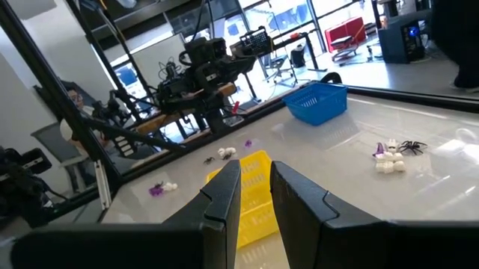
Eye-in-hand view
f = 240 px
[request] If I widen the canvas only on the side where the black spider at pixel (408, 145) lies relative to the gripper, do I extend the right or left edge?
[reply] Right
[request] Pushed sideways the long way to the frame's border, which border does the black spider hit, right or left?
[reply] Left
